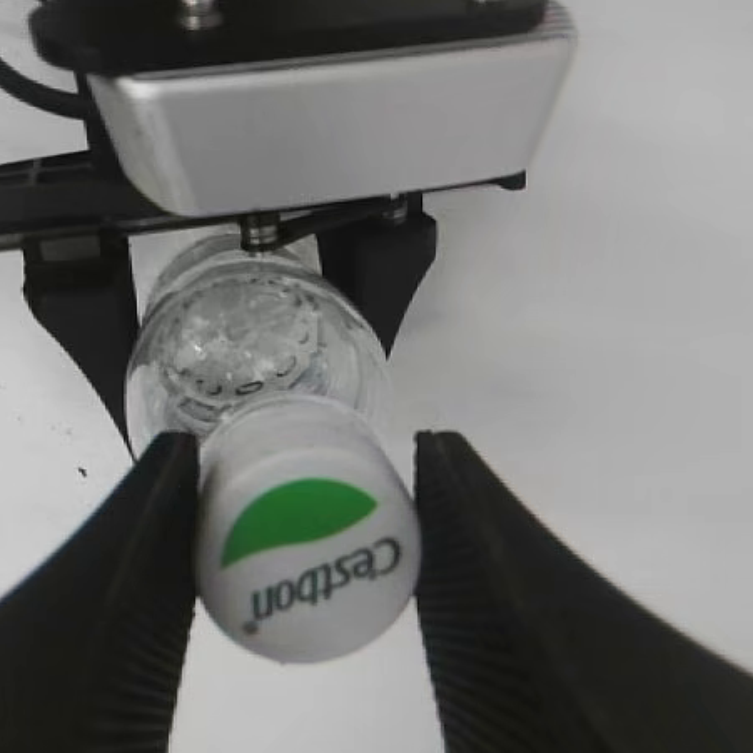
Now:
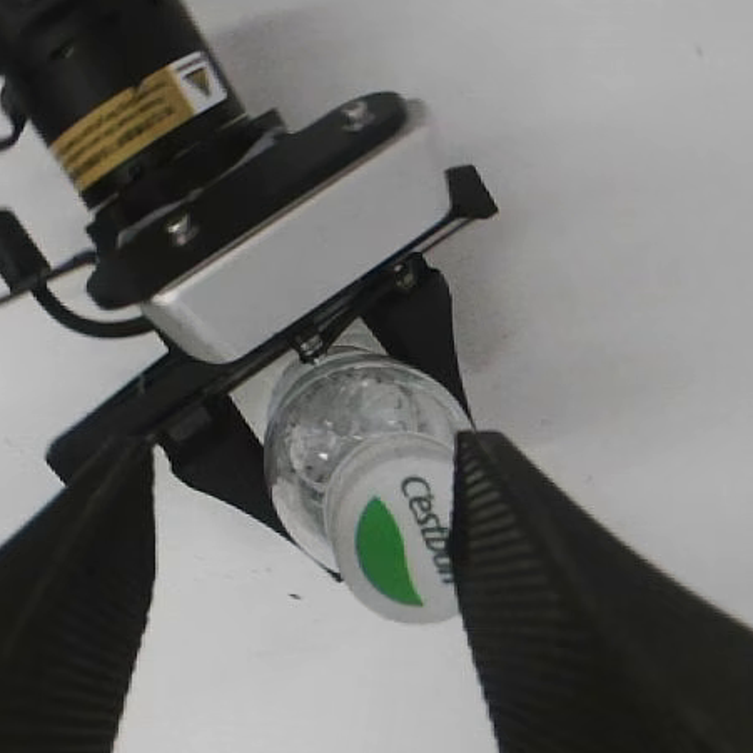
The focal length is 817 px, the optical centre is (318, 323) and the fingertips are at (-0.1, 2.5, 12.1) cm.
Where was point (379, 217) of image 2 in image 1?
[454, 130]
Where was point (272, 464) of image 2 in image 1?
[147, 345]
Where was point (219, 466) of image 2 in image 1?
[79, 311]
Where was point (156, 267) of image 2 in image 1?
[139, 42]
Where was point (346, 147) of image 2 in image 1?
[454, 17]
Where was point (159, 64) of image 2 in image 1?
out of view
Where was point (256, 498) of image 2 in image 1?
[103, 363]
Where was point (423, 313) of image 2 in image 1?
[396, 257]
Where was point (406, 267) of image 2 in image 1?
[402, 200]
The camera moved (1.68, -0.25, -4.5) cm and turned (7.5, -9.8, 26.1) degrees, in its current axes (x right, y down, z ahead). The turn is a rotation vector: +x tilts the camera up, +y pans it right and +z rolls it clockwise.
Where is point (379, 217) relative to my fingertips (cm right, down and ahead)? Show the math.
Same point in image 1: (454, 130)
Lens distortion: small
Without the rotation = (454, 130) rotated by (-7.5, 9.8, -26.1) degrees = (515, 161)
Disparity in x = 515 - 379 = 136 px
Pixels from centre = 515 - 318 = 197 px
Depth = (focal length · move right - pixels from centre · move ahead) / disparity = (817 · 1.68 - 197 · (-4.5)) / 136 = (1372.56 - (-886.5)) / 136 = 2259.06 / 136 = 16.6 cm
Right of the camera = (x - centre x) · depth / focal length = (379 - 318) · 16.6 / 817 = 1.2 cm
Down from the camera = (y - centre y) · depth / focal length = (217 - 323) · 16.6 / 817 = -2.2 cm
Offset = (right, down, depth) - fingertips = (1.2, -2.2, 16.6) - (-0.1, 2.5, 12.1) = (1.3, -4.7, 4.5) cm
Would the fingertips close on that exact spot? no
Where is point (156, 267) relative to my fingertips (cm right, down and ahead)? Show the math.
Same point in image 1: (139, 42)
Lens distortion: small
Without the rotation = (139, 42) rotated by (-7.5, 9.8, -26.1) degrees = (205, 230)
Disparity in x = 205 - 156 = 49 px
Pixels from centre = 205 - 318 = -113 px
Depth = (focal length · move right - pixels from centre · move ahead) / disparity = (817 · 1.68 - (-113) · (-4.5)) / 49 = (1372.56 - 508.5) / 49 = 864.06 / 49 = 17.6 cm
Right of the camera = (x - centre x) · depth / focal length = (156 - 318) · 17.6 / 817 = -3.5 cm
Down from the camera = (y - centre y) · depth / focal length = (267 - 323) · 17.6 / 817 = -1.2 cm
Offset = (right, down, depth) - fingertips = (-3.5, -1.2, 17.6) - (-0.1, 2.5, 12.1) = (-3.4, -3.7, 5.5) cm
Would the fingertips close on that exact spot? no
